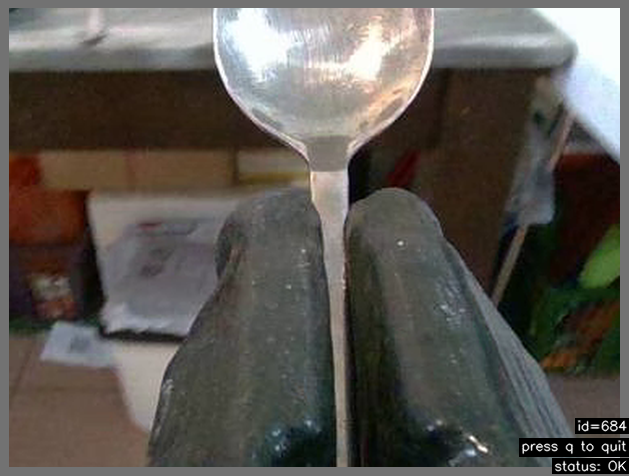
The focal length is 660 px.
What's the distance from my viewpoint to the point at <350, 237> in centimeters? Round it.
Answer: ~9 centimeters.
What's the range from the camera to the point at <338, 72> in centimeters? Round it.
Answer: ~11 centimeters.
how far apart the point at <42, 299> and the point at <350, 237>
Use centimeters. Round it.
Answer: ~116 centimeters.
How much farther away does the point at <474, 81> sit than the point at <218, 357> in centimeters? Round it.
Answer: ~39 centimeters.
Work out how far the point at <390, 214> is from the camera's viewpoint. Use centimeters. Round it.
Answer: ~9 centimeters.
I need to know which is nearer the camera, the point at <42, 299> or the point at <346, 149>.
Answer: The point at <346, 149>.
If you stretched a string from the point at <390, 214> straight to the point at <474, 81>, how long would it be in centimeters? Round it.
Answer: ~40 centimeters.
